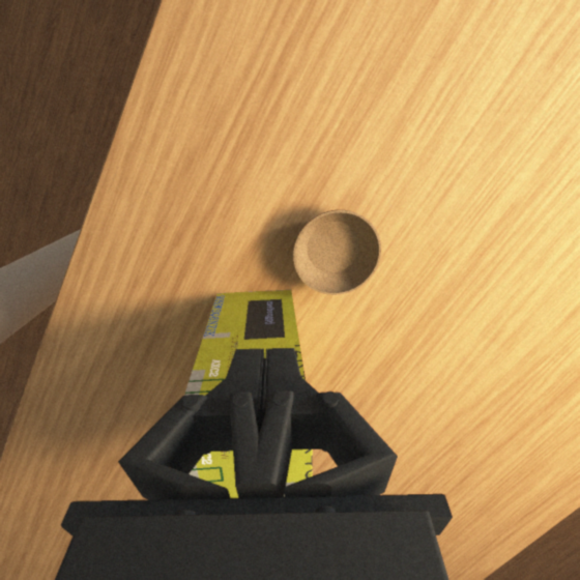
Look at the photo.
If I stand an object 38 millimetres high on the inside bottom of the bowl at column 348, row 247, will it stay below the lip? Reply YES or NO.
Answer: NO
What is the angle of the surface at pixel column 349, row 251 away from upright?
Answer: 90°
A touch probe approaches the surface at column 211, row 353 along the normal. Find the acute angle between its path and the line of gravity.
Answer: 90°
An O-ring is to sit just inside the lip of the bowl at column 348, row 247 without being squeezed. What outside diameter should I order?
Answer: 82 millimetres
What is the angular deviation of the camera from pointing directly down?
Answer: 24°
